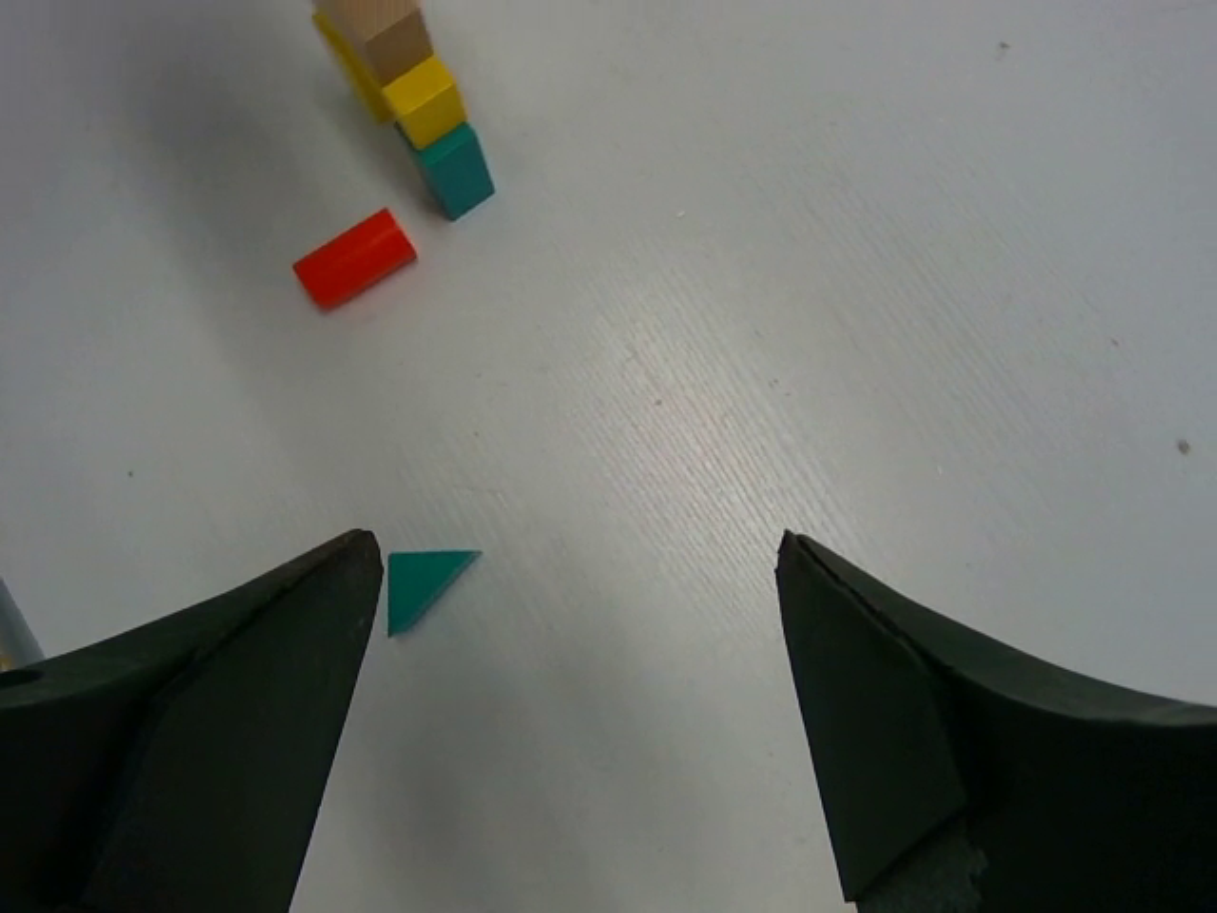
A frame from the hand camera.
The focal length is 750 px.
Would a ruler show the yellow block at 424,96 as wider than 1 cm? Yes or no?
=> Yes.
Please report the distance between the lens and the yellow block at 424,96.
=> Close to 27.8 cm.
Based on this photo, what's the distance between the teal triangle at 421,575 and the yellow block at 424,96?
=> 18.7 cm or so.
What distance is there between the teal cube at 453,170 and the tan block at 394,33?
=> Best guess: 6.3 cm.
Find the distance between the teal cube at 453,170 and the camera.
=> It's 31.6 cm away.
